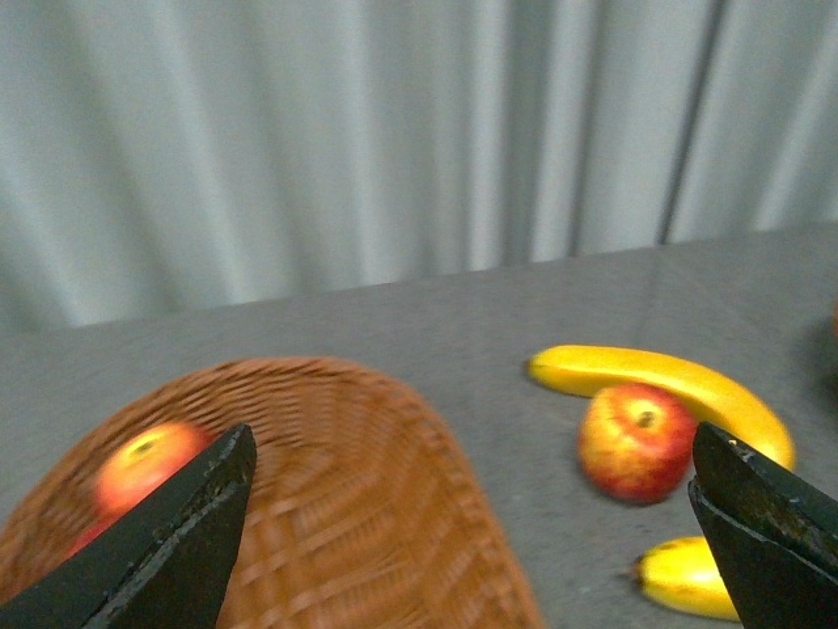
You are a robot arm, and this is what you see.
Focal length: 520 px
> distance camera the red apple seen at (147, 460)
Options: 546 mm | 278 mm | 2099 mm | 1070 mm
278 mm
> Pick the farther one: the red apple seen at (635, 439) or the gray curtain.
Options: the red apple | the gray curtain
the gray curtain
